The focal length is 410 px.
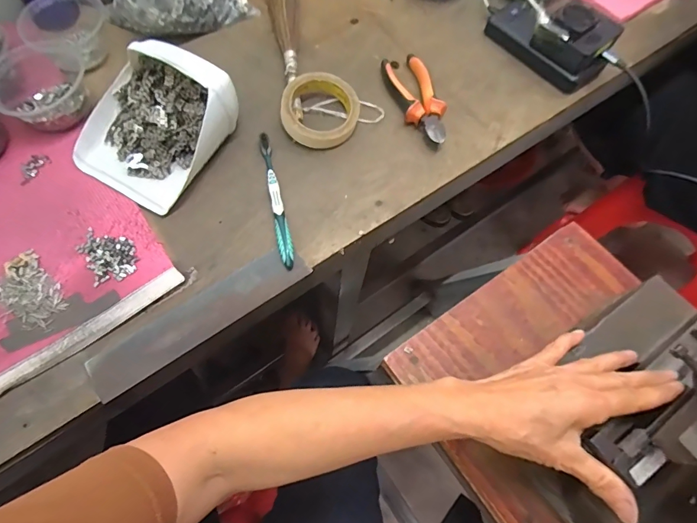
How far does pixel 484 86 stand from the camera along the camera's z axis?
1.885 feet

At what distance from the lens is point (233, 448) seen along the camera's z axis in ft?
0.984

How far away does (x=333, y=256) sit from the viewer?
0.472 m

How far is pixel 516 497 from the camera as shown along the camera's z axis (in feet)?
1.349

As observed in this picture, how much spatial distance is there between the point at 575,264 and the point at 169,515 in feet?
1.615

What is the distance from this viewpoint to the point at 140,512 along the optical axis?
0.242 meters

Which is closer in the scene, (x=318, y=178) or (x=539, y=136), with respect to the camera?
(x=318, y=178)

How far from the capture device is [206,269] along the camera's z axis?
0.452 meters

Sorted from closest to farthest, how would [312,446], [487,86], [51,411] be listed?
[312,446] → [51,411] → [487,86]

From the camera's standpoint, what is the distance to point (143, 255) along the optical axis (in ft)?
1.444

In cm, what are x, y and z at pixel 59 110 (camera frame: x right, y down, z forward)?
(-35.6, -18.6, 47.8)

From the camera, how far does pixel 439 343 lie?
1.553 ft

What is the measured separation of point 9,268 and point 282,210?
30.5 centimetres

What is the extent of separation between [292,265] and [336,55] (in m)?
0.327

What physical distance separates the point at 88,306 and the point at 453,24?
0.616 meters

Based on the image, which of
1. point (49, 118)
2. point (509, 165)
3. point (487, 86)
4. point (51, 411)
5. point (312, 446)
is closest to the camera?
point (312, 446)

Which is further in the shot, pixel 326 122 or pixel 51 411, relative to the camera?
pixel 326 122

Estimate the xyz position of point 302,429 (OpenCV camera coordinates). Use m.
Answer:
(-0.036, 0.127, 0.312)

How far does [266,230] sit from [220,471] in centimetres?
25.4

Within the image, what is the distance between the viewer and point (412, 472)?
1.020m

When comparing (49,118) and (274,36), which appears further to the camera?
(274,36)

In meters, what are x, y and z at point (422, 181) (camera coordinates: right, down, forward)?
(0.088, -0.096, 0.512)

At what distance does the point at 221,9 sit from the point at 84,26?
0.230 m
